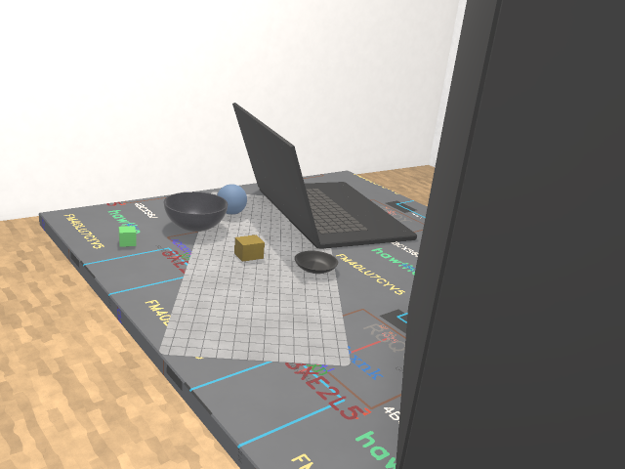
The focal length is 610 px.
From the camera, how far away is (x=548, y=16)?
0.45m

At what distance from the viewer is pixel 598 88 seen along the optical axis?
457 mm

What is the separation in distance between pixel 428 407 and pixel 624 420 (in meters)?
0.18

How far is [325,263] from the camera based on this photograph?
114.6cm

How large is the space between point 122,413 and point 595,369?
1707 mm

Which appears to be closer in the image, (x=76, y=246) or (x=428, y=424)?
(x=428, y=424)

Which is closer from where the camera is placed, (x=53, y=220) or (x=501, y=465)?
(x=501, y=465)

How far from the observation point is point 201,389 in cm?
77.9

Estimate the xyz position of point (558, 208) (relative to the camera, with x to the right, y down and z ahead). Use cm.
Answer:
(20.1, -2.1, 49.6)

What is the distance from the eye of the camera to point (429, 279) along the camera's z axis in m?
0.66

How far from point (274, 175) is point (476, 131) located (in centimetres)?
83.5

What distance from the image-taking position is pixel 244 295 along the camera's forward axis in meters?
1.01

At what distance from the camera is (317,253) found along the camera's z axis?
1.16m

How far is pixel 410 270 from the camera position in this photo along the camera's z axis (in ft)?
3.84

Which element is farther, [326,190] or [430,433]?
[326,190]

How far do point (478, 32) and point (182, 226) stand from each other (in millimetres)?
774

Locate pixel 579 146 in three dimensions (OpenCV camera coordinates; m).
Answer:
(0.209, -0.069, 0.475)
